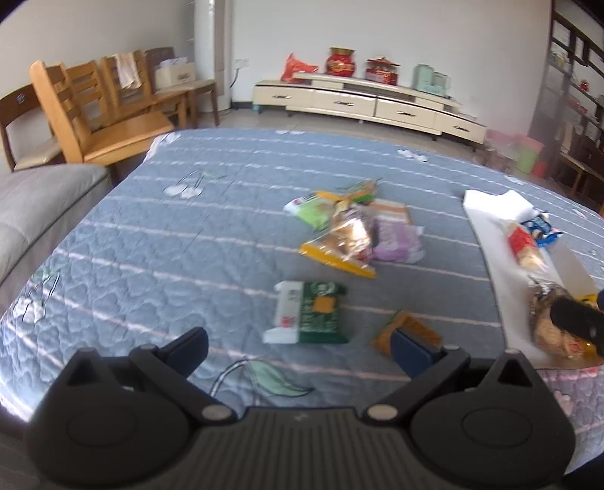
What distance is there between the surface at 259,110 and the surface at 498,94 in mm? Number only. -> 2437
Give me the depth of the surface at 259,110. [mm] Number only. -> 2563
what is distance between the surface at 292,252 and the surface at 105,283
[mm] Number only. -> 204
